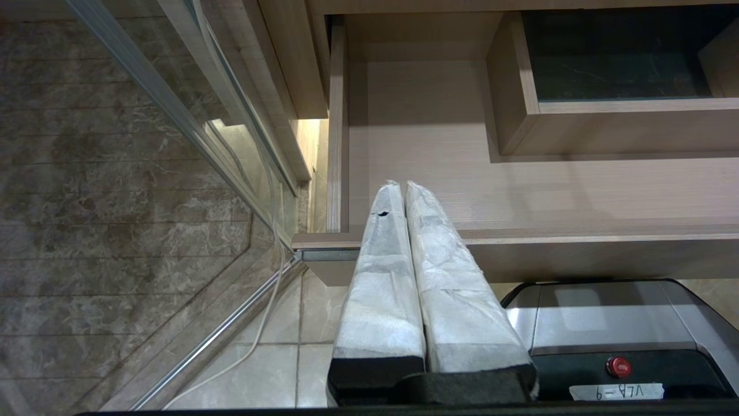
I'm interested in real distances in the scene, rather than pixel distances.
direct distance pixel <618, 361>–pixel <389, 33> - 0.53 m
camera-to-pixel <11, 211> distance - 0.74 m
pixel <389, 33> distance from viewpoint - 0.55 m
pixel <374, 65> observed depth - 0.59 m
